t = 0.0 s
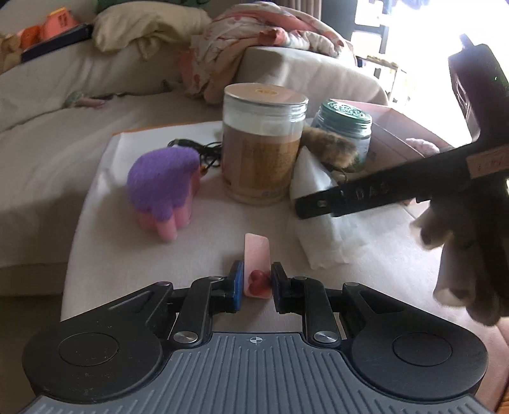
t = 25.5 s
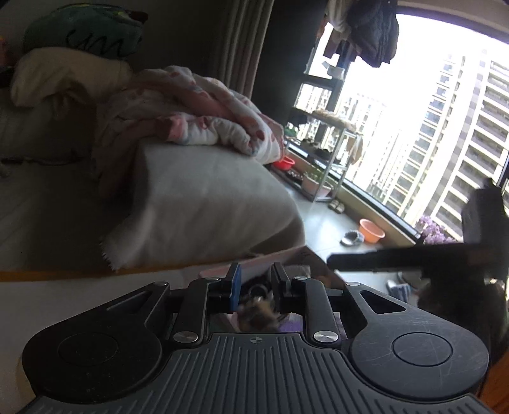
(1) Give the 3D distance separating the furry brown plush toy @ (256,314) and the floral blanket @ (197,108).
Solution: 0.401 meters
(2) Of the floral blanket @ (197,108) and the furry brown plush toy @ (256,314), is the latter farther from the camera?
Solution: No
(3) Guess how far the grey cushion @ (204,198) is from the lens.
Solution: 0.310 meters
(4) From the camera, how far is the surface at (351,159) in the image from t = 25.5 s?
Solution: 2.189 meters
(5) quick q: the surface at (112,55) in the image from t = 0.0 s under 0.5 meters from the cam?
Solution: No
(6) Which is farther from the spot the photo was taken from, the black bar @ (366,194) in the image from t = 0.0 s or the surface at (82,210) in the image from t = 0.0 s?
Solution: The surface at (82,210) in the image from t = 0.0 s
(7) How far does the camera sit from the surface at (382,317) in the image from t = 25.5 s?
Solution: 0.066 meters
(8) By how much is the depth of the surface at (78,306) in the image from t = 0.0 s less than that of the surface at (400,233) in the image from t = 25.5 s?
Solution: 1.678 meters
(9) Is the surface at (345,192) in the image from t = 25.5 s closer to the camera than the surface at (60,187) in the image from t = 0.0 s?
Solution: No
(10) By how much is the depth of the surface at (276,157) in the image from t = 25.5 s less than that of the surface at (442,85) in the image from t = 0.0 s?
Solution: 0.978 meters
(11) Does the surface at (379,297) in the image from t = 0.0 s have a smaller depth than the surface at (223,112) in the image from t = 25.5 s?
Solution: Yes
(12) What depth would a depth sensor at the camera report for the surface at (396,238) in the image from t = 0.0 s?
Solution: 0.218 meters
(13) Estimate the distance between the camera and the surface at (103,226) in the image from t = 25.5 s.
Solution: 0.446 meters
